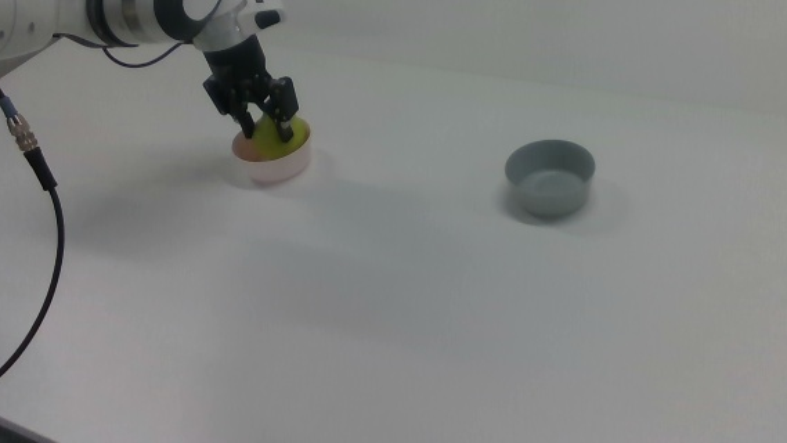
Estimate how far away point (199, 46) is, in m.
1.107
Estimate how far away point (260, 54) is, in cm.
115.1
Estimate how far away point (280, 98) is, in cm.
115.4
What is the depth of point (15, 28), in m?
0.765
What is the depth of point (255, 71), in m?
1.143
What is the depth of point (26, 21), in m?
0.771
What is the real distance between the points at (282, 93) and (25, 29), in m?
0.416
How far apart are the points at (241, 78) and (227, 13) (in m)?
0.098
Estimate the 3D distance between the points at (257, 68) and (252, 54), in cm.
2.2
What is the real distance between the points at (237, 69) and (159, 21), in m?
0.173
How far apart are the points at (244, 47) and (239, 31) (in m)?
0.028
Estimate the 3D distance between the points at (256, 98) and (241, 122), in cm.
7.6
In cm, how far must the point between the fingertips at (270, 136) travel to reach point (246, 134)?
3.6
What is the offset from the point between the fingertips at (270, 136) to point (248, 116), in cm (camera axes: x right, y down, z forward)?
-3.3, -2.9, 0.3
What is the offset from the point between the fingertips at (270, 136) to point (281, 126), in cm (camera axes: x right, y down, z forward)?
2.3, -1.5, -3.7
